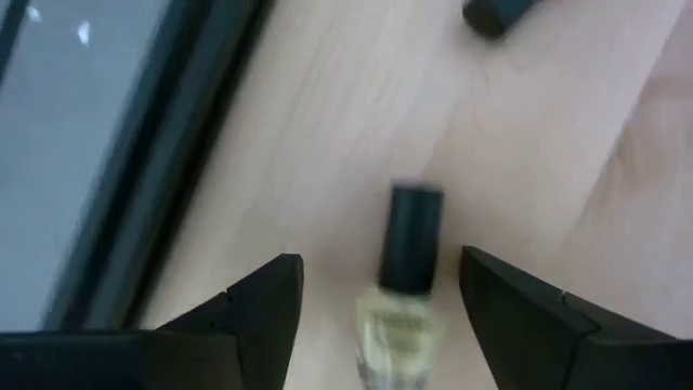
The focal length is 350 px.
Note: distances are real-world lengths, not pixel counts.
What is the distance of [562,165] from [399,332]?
0.057 meters

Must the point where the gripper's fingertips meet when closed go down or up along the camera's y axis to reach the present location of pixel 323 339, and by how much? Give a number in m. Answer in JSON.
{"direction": "down", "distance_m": 0.019}

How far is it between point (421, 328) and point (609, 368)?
4.4cm

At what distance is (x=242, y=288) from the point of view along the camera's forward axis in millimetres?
76

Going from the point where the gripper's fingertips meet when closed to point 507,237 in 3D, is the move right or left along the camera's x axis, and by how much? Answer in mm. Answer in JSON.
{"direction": "right", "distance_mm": 29}

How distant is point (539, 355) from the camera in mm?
69

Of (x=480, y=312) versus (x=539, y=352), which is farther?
(x=480, y=312)

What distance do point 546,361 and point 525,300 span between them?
1.2 cm

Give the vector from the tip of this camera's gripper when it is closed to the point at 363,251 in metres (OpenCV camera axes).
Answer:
(-0.007, -0.006, -0.019)

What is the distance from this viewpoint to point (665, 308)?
0.086 m

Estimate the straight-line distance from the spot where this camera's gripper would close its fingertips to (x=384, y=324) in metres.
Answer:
0.023

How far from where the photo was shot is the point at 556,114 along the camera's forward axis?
0.265 ft

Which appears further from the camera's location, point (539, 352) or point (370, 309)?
point (370, 309)

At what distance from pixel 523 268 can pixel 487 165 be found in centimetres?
2.8

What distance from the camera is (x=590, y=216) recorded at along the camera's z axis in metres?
0.084

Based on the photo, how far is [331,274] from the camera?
3.62 inches

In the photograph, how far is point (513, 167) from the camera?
83 mm

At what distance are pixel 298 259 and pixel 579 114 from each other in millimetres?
76

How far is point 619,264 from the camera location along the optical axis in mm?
85

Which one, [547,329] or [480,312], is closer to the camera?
[547,329]

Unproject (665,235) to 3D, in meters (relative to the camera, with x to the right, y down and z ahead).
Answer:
(0.076, 0.009, 0.083)

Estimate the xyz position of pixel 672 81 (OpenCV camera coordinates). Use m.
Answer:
(0.073, -0.027, 0.078)

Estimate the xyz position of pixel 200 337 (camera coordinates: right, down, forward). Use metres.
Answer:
(-0.021, 0.019, 0.048)

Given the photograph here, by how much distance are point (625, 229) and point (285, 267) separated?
83mm

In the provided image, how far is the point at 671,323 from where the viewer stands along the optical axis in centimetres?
8.6
